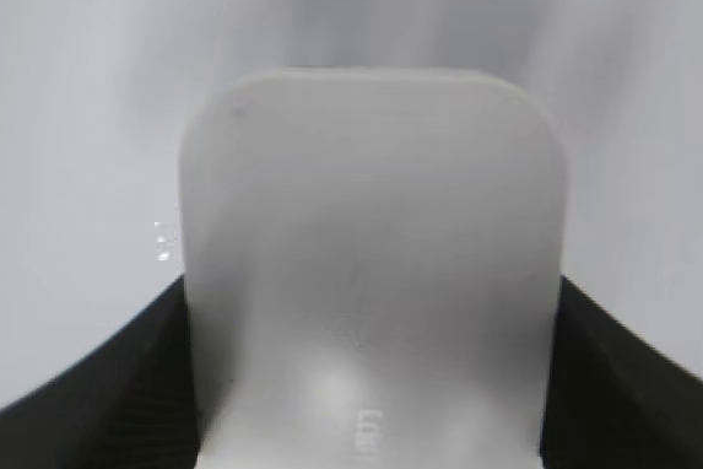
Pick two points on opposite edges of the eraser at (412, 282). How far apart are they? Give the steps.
True size ≈ 6.6 cm
Opposite edges: (185, 282), (558, 282)
Size in pixels = 558 - 185 = 373 px
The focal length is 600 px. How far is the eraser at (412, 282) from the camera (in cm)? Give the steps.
Distance from the camera = focal length × true size / size in pixels = 600 × 6.6 / 373 = 10.6 cm
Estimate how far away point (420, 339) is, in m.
0.109
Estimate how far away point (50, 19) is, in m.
0.159
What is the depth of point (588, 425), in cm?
8.5
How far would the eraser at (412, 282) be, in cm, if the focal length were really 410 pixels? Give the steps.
Distance from the camera = focal length × true size / size in pixels = 410 × 6.6 / 373 = 7.3 cm
